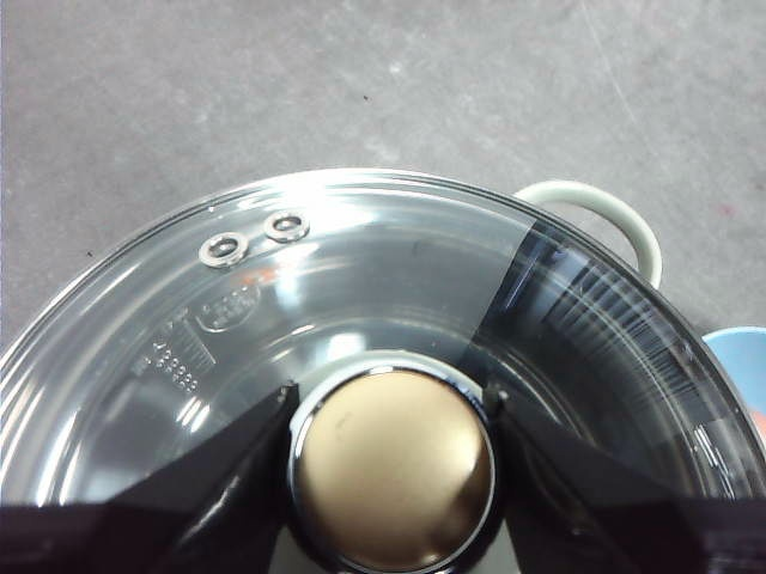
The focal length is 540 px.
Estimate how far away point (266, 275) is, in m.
0.202
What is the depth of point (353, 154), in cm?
39.4
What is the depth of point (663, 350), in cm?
18.6
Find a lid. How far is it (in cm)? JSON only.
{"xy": [289, 275], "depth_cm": 20.5}
